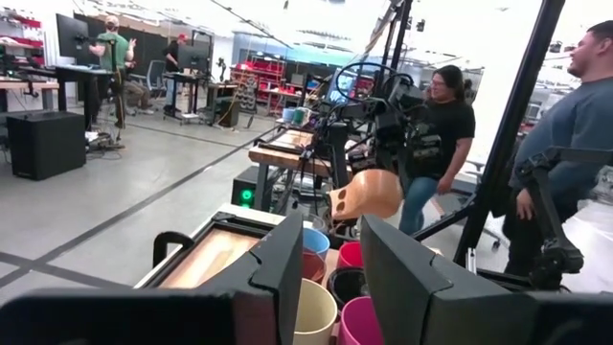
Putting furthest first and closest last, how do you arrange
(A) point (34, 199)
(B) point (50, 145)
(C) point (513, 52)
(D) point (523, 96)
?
(C) point (513, 52) → (B) point (50, 145) → (A) point (34, 199) → (D) point (523, 96)

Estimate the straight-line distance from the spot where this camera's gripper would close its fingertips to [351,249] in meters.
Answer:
0.401

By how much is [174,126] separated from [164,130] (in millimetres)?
498

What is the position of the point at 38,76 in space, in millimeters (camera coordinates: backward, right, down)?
(-3141, -2758, -1011)

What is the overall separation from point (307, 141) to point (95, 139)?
2997 mm

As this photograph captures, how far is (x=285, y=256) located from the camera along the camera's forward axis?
0.073 metres

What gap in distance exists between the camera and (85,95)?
364.3cm

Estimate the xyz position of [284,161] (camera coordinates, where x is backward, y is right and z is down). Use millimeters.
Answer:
(-1929, -146, -84)

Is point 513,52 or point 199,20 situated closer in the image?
point 513,52

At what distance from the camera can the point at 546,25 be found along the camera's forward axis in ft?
2.161

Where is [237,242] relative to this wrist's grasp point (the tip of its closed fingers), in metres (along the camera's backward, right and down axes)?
(-0.764, -0.211, 0.172)

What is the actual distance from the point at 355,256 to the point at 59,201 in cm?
300.4

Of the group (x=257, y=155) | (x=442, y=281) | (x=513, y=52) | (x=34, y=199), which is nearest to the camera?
(x=442, y=281)

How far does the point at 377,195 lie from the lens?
542 millimetres

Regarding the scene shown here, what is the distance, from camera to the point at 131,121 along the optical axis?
551.0 centimetres

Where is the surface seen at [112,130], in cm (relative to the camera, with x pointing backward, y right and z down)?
(-449.0, -285.7, -64.6)

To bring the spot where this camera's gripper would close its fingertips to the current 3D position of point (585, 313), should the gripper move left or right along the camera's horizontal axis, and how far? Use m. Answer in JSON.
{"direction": "right", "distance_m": 0.022}

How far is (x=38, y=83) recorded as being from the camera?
2959mm

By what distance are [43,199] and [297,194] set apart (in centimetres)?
214.5

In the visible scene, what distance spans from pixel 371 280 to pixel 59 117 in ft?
12.316

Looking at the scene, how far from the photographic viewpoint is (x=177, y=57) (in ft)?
18.036

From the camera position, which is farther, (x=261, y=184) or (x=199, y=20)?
(x=199, y=20)

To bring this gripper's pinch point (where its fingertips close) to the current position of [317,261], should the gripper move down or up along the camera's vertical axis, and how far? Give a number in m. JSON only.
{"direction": "down", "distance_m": 0.095}

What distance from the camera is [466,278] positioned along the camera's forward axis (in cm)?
6.2

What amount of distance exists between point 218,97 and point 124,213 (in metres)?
3.902

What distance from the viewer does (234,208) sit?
1064 mm
